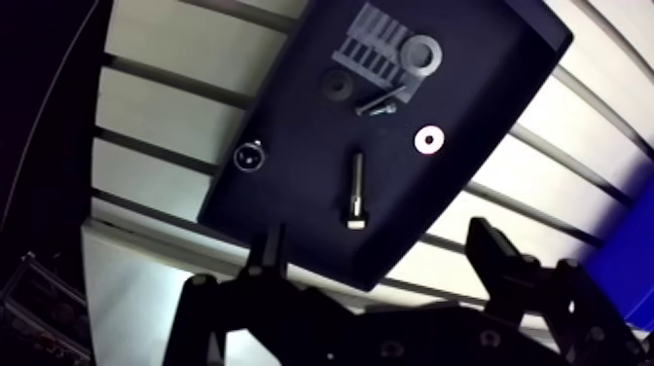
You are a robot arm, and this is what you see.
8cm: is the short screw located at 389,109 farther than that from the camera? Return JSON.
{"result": true}
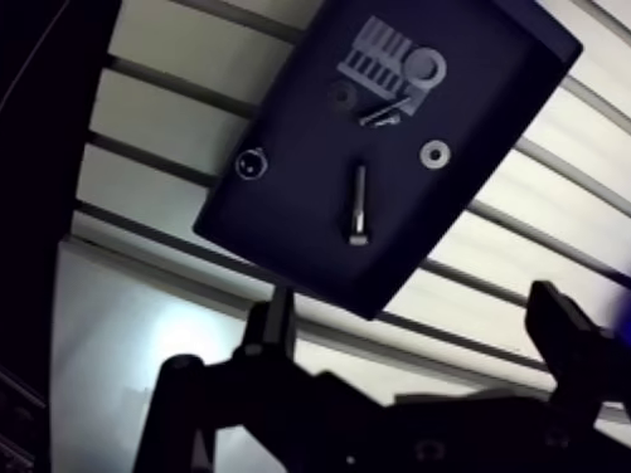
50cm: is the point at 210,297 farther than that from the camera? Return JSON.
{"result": false}
